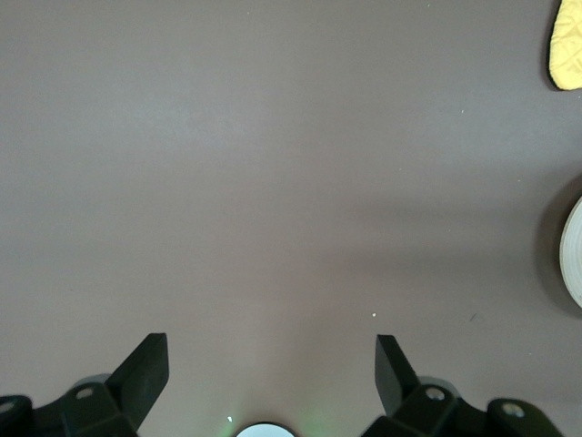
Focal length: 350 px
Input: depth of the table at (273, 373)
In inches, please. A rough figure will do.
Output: 27
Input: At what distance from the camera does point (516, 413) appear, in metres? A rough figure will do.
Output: 0.09
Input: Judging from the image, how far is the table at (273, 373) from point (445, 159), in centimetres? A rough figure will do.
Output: 52
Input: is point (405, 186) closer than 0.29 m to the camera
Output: No
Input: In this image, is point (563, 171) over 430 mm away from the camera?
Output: Yes
